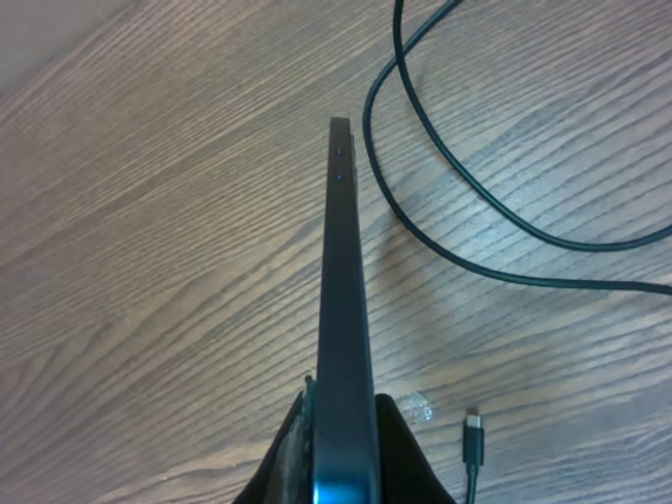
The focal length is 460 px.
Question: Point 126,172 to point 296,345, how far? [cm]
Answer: 20.3 centimetres

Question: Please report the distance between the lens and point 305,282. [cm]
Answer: 31.0 centimetres

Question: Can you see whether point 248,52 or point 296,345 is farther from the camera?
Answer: point 248,52

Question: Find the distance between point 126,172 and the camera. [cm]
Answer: 37.6 centimetres

